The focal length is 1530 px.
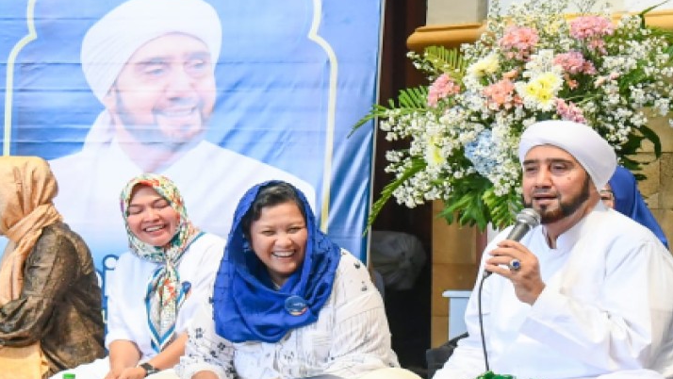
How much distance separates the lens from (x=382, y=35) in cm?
714

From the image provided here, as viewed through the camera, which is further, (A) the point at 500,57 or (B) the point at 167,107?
(B) the point at 167,107

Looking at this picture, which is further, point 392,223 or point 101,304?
point 392,223

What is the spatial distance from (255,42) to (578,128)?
9.80ft

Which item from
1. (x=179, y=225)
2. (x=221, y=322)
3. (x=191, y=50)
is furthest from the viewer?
(x=191, y=50)

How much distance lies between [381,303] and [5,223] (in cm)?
222

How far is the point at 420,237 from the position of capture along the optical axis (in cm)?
949

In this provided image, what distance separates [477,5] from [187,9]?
1.44 metres

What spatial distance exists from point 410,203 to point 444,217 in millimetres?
319

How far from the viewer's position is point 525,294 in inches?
171

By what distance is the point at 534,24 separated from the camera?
20.0 ft

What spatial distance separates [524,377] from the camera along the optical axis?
15.3 ft

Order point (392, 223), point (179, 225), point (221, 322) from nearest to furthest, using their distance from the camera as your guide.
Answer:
point (221, 322) < point (179, 225) < point (392, 223)

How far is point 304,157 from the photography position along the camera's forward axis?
23.6 ft

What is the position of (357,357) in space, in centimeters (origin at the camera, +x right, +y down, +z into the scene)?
(7, 56, 510)

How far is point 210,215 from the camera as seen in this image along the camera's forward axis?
7.40 meters

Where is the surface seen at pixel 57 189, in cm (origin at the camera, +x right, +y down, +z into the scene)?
(-128, 0, 710)

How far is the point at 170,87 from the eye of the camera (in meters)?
7.65

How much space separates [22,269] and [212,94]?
1.38m

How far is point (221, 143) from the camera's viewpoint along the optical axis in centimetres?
742

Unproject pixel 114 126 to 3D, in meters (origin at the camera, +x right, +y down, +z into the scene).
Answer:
(-1.11, -0.31, 7.71)

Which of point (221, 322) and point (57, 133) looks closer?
point (221, 322)

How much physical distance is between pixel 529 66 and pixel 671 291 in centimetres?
152
